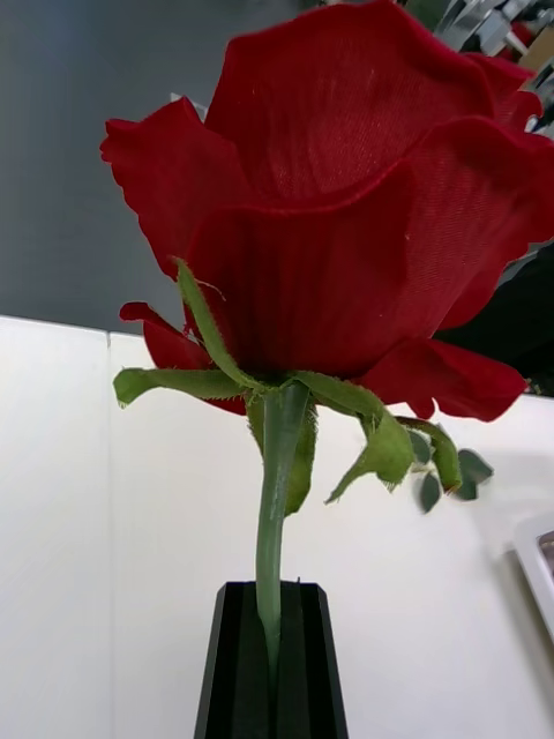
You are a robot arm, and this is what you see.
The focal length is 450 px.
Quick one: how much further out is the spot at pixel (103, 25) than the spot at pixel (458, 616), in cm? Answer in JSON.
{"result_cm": 162.4}
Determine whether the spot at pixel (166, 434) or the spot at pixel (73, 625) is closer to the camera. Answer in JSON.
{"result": "spot at pixel (73, 625)"}
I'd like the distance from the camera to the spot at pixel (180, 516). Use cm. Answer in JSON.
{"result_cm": 33.8}
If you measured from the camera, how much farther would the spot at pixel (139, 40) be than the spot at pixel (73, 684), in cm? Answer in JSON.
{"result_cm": 188.8}
